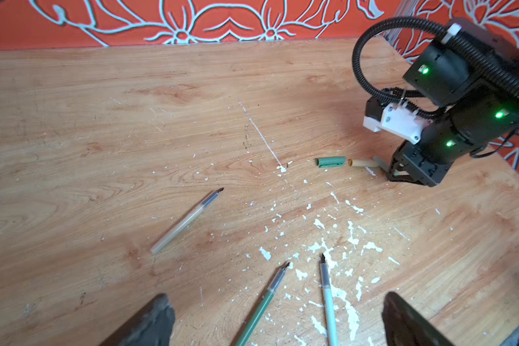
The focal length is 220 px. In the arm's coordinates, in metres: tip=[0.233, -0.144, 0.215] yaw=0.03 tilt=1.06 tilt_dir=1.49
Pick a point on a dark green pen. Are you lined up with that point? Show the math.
Dark green pen: pixel (270, 291)
Going straight down, the gripper lands at: (240, 323)
Gap right in the image ≈ 0.035 m
Gap up in the image ≈ 0.032 m
Image right, in the arm's axes = (cos(yaw), sin(yaw)) = (cos(0.03), sin(0.03)) = (1.000, 0.030)
Image up, in the arm's axes = (-sin(yaw), cos(yaw)) = (-0.030, 1.000)
Move = gap right × image right + gap up × image up = 0.035 × (1.000, 0.030) + 0.032 × (-0.030, 1.000) = (0.034, 0.033) m
Target = tip + move = (0.233, -0.144) + (0.034, 0.033) = (0.267, -0.111) m
Length of the move = √(0.034² + 0.033²) = 0.047 m
Lined up (within 0.02 m)? 0.047 ≥ 0.02, so no
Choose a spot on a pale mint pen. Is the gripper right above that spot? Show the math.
Pale mint pen: pixel (330, 322)
Going straight down, the gripper lands at: (240, 323)
Gap right in the image ≈ 0.112 m
Gap up in the image ≈ 0.001 m
Image right, in the arm's axes = (cos(yaw), sin(yaw)) = (cos(0.03), sin(0.03)) = (1.000, 0.030)
Image up, in the arm's axes = (-sin(yaw), cos(yaw)) = (-0.030, 1.000)
Move = gap right × image right + gap up × image up = 0.112 × (1.000, 0.030) + 0.001 × (-0.030, 1.000) = (0.112, 0.004) m
Target = tip + move = (0.233, -0.144) + (0.112, 0.004) = (0.345, -0.140) m
Length of the move = √(0.112² + 0.004²) = 0.112 m
Lined up (within 0.02 m)? 0.112 ≥ 0.02, so no
